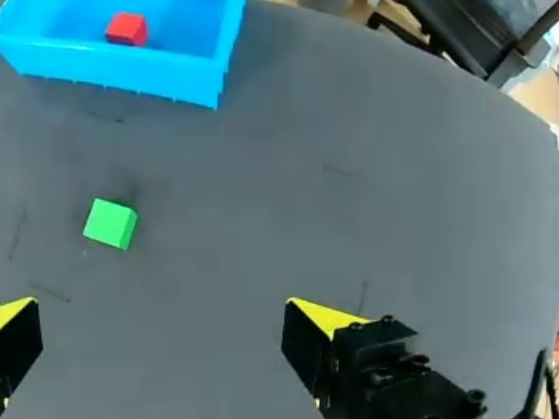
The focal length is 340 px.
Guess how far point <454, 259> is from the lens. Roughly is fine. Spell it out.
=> thirty centimetres
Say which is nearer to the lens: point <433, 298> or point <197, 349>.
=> point <197, 349>
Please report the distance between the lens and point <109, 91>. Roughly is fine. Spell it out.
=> twenty-seven centimetres
